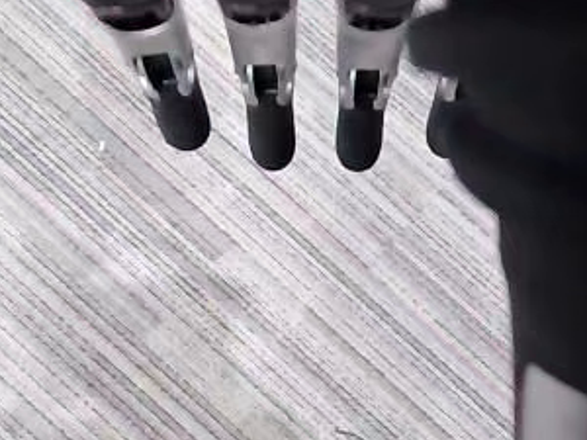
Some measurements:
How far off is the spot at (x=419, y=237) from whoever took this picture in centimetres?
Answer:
From the lens, the spot at (x=419, y=237) is about 62.8 cm away.
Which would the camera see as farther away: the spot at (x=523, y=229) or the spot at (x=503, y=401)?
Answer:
Of the two, the spot at (x=523, y=229) and the spot at (x=503, y=401), the farther is the spot at (x=503, y=401).
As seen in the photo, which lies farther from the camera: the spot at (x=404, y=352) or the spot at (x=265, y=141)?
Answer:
Of the spot at (x=404, y=352) and the spot at (x=265, y=141), the more remote from the camera is the spot at (x=404, y=352).
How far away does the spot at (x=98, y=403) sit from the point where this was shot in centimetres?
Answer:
Along the camera's viewing axis, the spot at (x=98, y=403) is 56.1 cm out.
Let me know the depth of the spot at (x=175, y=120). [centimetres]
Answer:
The range from the camera to the spot at (x=175, y=120) is 16.4 cm.
